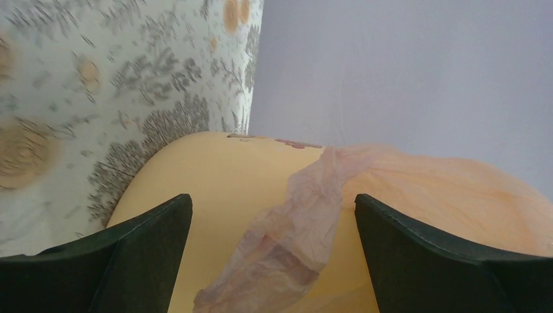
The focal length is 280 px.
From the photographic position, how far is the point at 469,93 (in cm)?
43.9

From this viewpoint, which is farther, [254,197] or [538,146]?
[538,146]

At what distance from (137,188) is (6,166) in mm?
72

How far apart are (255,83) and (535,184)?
1.613ft

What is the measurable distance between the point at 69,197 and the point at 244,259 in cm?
9.7

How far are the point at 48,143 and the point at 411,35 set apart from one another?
18.60 inches

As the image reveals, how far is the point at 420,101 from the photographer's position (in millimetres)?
455

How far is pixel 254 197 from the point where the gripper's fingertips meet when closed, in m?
0.011

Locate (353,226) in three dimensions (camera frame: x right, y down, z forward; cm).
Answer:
(3.6, 3.2, 13.4)

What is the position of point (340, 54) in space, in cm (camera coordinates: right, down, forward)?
(10.2, -17.1, 45.6)

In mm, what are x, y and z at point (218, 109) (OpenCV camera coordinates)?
(-66, -55, 309)

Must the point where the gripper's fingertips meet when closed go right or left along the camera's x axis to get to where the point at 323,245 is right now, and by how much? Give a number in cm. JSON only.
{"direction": "right", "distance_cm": 2.3}

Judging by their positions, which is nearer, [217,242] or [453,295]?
[453,295]

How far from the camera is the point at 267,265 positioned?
129 millimetres

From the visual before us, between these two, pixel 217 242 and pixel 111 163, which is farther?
pixel 111 163

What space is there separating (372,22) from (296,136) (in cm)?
22.0

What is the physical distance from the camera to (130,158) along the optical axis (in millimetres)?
185

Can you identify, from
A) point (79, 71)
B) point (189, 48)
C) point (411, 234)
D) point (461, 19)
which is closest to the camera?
point (411, 234)

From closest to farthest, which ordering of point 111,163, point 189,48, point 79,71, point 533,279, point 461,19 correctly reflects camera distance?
point 533,279 < point 79,71 < point 111,163 < point 189,48 < point 461,19

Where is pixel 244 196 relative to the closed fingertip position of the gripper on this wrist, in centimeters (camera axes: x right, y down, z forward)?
(-1.6, 0.1, 0.4)

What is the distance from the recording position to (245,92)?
0.388m

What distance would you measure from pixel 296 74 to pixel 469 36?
0.874ft

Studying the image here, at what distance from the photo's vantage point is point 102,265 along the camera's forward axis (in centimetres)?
7.3

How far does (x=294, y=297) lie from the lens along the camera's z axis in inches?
4.84

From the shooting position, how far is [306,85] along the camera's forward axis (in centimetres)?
47.9

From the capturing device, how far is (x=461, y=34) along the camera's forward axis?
0.418 metres

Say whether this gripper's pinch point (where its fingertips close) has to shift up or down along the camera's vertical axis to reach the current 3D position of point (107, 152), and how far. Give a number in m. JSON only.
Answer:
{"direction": "up", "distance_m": 0.023}
